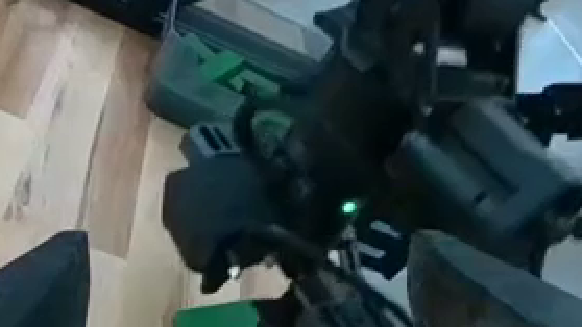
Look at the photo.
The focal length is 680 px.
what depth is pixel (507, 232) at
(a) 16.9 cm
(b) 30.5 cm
b
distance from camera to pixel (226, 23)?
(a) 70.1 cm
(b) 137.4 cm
a
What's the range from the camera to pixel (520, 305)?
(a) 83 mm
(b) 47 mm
a
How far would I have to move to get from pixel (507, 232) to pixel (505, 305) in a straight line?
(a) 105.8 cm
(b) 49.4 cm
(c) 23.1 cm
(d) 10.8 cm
c
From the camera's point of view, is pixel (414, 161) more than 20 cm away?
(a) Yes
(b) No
a
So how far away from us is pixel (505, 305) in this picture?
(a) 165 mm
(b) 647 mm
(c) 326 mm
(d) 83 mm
d
